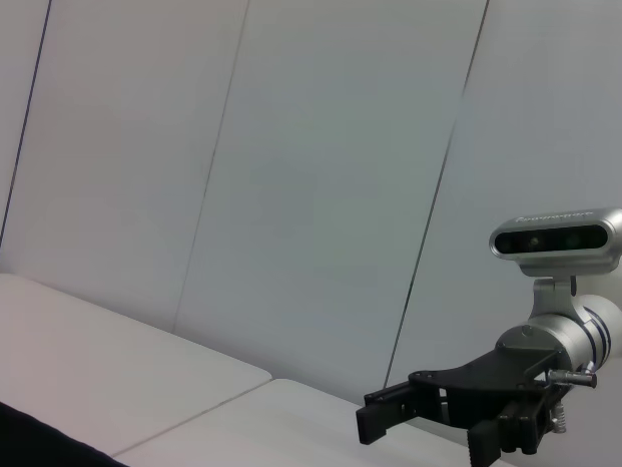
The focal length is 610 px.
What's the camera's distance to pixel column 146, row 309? Looks like 106.4 centimeters.
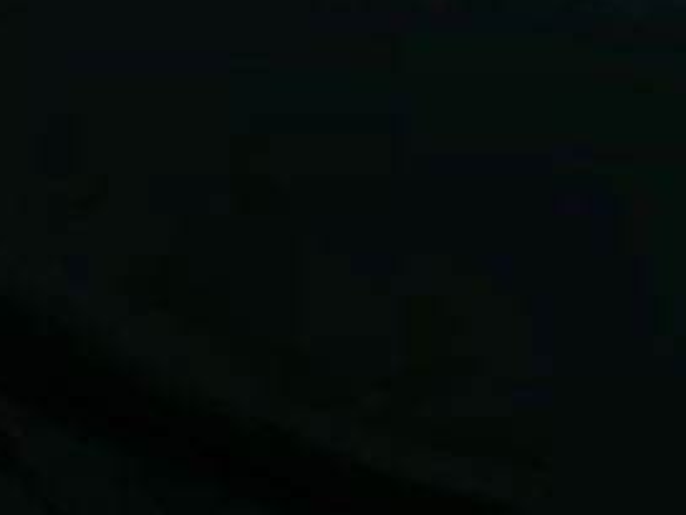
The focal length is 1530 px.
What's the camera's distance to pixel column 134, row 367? Looks like 33.1 centimeters.
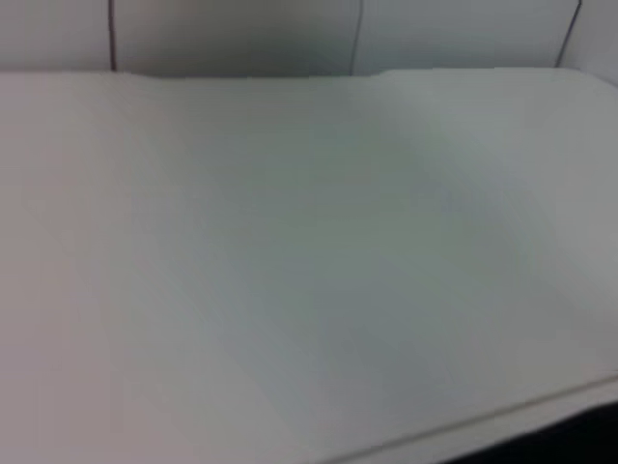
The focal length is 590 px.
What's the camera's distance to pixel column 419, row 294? Looks like 45.0 centimeters.
